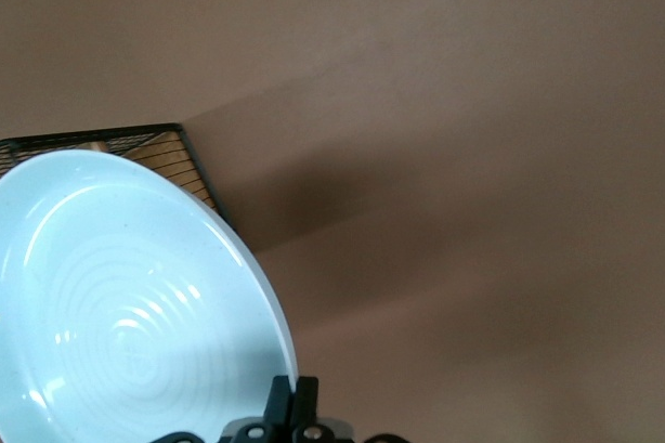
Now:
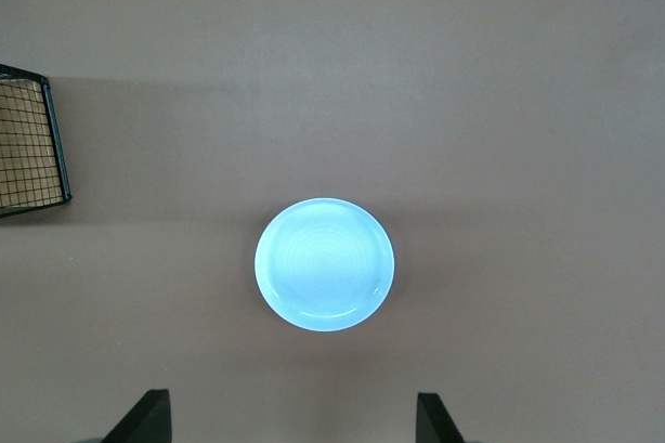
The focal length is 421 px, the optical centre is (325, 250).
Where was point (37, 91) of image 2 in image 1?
[176, 140]
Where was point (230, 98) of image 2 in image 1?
[360, 67]
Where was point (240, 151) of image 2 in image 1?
[389, 120]
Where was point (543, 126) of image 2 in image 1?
out of view
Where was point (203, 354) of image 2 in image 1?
[408, 347]
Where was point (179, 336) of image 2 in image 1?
[378, 335]
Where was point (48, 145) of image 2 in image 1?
[202, 188]
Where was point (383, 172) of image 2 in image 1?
[565, 81]
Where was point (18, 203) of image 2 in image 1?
hidden
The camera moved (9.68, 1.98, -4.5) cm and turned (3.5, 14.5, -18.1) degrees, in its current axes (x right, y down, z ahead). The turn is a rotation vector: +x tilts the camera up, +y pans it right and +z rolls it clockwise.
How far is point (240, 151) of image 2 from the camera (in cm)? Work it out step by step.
Same point in image 1: (389, 120)
Lens distortion: small
Corrected for the turn = (389, 120) rotated by (-3.5, -14.5, 18.1) degrees = (315, 158)
Disparity in x = 315 − 240 = 75 px
Pixels from centre = 315 − 325 = -10 px
Depth = (focal length × move right − pixels from centre × move ahead) / disparity = (421 × 9.68 − (-10) × (-4.5)) / 75 = (4075.28 − 45) / 75 = 4030.28 / 75 = 53.7 cm
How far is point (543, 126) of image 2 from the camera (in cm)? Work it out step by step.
Same point in image 1: out of view, so can't triangulate
Estimated depth ≈ 52.3 cm
